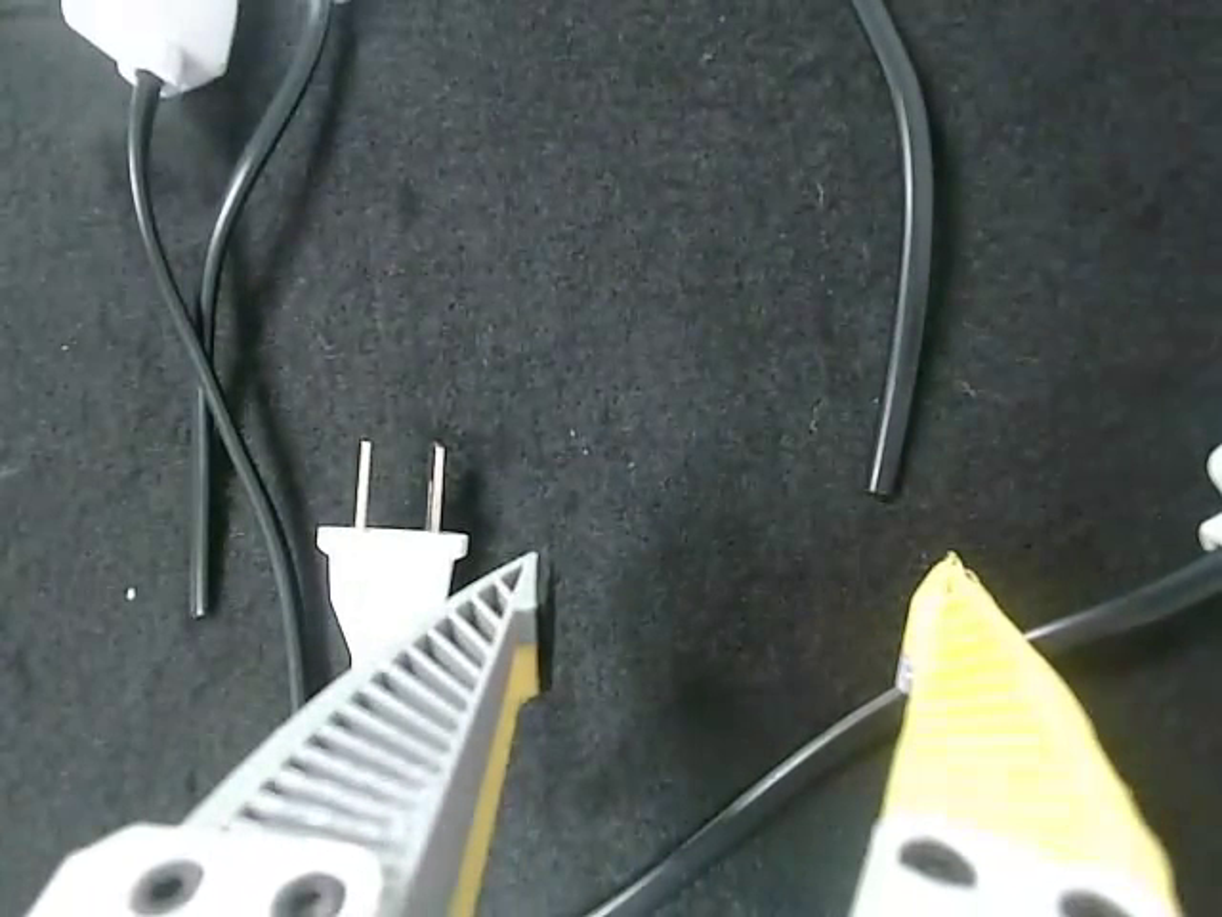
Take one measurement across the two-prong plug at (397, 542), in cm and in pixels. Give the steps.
True span ≈ 1.9 cm
Endpoints: (326, 561), (441, 531)
Span in the image = √((441 - 326)² + (561 - 531)²) = 119 px
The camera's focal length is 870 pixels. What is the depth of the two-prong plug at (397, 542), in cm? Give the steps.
Depth = focal length × true span / span in the image = 870 × 1.9 / 119 = 13.9 cm
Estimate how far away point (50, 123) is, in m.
0.20
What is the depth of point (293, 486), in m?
0.17
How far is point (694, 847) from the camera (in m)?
0.14
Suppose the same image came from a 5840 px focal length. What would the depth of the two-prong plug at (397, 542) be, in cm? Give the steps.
Depth = focal length × true span / span in the image = 5840 × 1.9 / 119 = 93.2 cm
